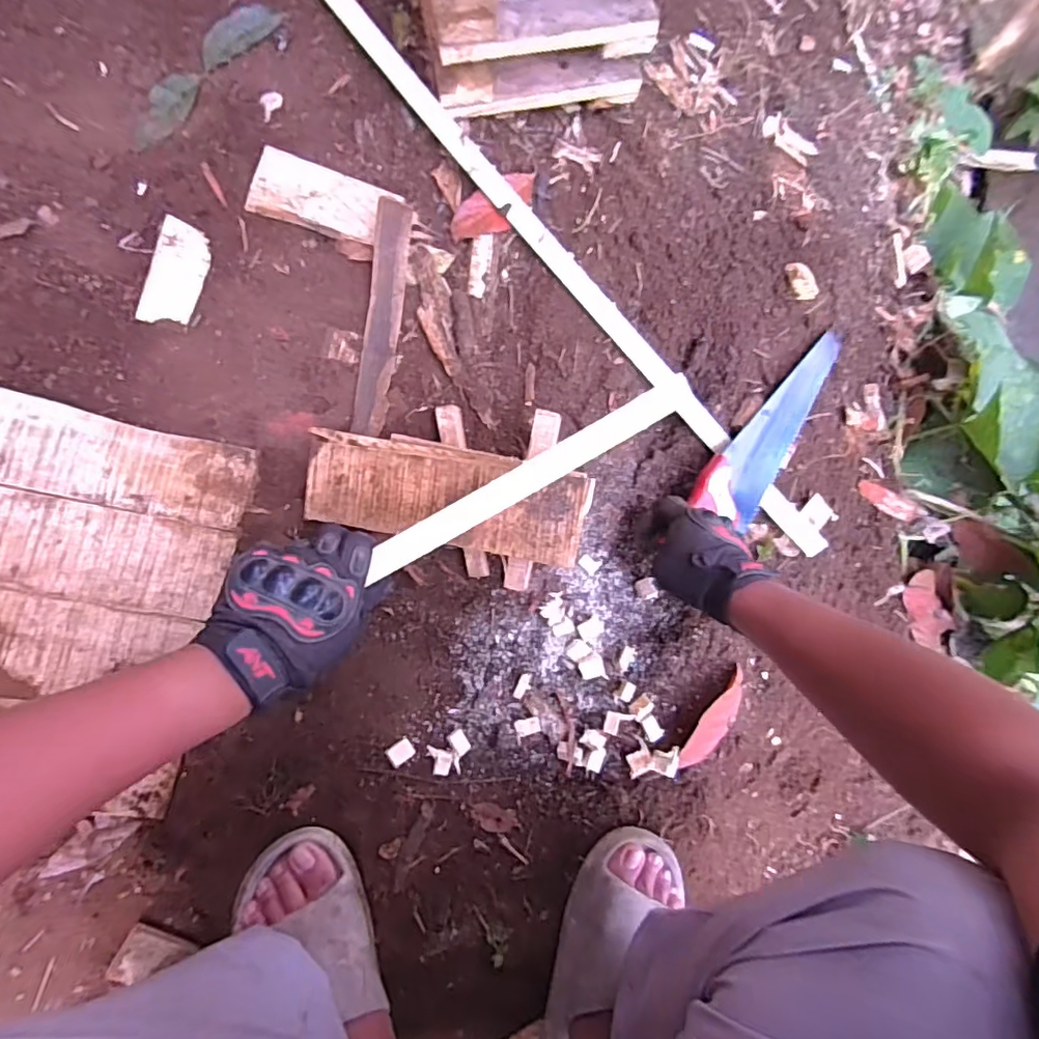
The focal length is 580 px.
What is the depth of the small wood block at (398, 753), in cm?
61.3
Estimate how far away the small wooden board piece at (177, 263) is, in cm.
60.8
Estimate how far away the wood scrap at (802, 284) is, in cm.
79.9
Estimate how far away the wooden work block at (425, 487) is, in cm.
58.0
